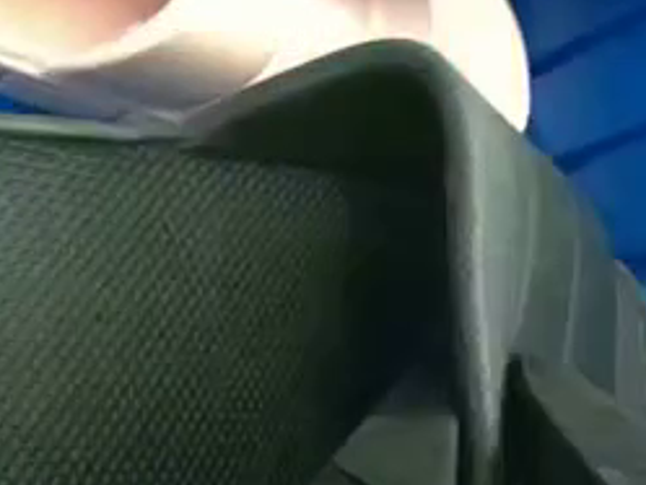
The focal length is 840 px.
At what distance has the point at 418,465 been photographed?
0.244ft

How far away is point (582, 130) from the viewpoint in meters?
0.239

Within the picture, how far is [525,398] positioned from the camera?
9.0 cm

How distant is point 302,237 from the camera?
13.5 centimetres

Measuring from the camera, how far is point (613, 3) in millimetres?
232

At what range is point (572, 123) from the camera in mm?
243

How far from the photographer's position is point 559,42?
0.248m

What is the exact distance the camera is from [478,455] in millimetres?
88

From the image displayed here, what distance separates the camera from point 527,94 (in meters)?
0.250

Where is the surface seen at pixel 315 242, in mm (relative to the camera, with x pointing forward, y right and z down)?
(135, -1, 0)
